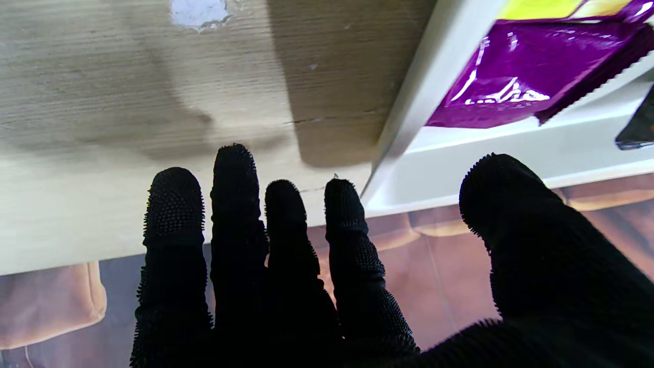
**In this picture, how far from the camera is the point at (584, 150)?**
Roughly 8.8in from the viewpoint.

**Can you tell how far the point at (526, 144) is from the camera?**
Approximately 8.9in.

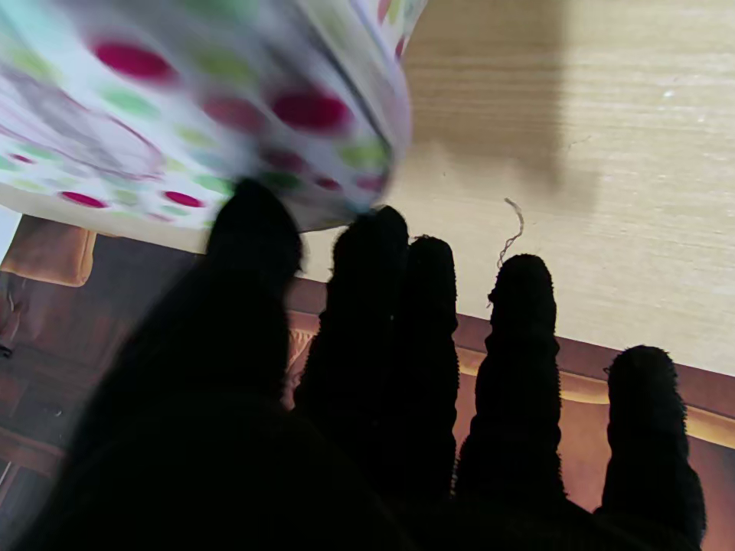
**In this picture, how far from the camera is the point at (44, 275)?**
Roughly 31.4in from the viewpoint.

**Can you tell how far the point at (22, 246) is from the camera?**
Approximately 32.3in.

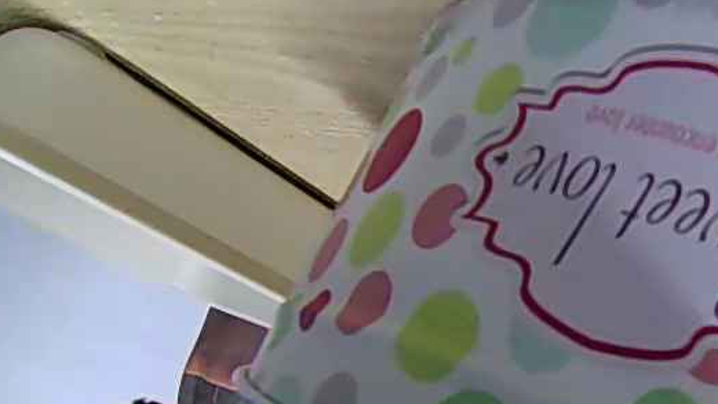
**In this picture, how far from the camera is the tin at (700, 344)?**
Roughly 3.0in from the viewpoint.

**Can you tell how far the point at (364, 14) is from the camera?**
Approximately 5.8in.

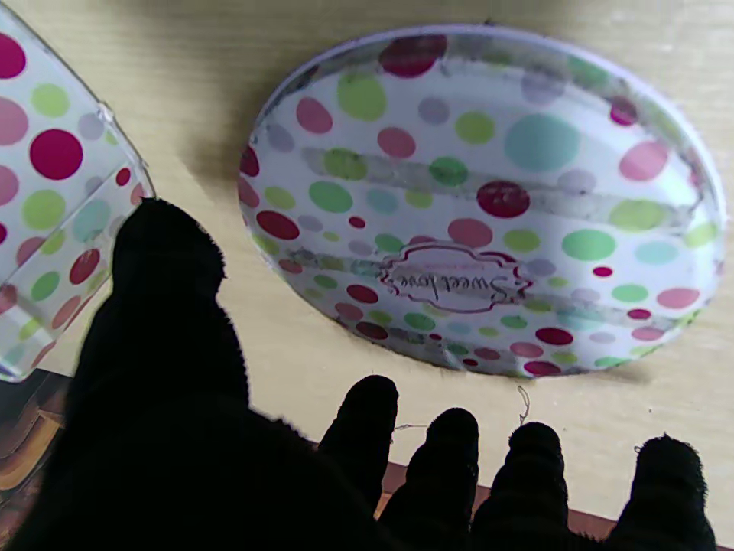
**In this picture, how far from the camera is the point at (11, 46)?**
Roughly 4.2in from the viewpoint.

**Can you tell how far the point at (300, 146) is from the camera?**
Approximately 3.8in.

